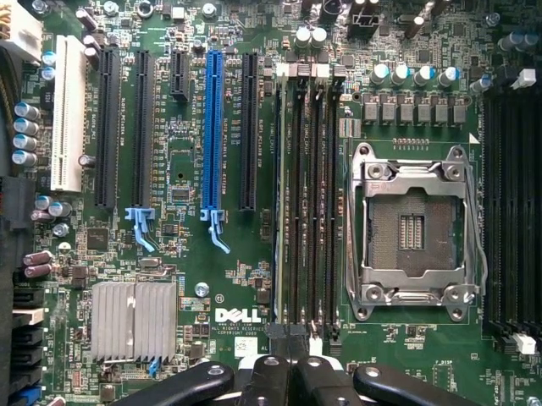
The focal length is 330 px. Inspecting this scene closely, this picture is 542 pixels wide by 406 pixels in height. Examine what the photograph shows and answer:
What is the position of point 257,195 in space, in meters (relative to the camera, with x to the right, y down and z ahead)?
(-0.007, -0.007, 0.197)

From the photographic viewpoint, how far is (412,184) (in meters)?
0.19

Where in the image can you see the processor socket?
(412, 225)

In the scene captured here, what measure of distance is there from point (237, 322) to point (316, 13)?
0.19 metres

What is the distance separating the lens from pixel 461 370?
0.643 ft

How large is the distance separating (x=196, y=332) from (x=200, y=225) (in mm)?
63

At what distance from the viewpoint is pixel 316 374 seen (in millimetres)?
92

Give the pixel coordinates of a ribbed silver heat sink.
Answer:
(134,319)

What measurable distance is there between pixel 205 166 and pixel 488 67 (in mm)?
182

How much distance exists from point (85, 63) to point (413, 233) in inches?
8.55

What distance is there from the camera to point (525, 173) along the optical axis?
19.7cm

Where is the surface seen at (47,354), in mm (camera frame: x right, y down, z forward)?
(-130, 87, 192)

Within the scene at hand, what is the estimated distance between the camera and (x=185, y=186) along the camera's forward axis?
19.7cm

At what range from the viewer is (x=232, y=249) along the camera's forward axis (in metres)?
0.20

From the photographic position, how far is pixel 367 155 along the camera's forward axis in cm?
19.8

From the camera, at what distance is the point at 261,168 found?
7.78 inches
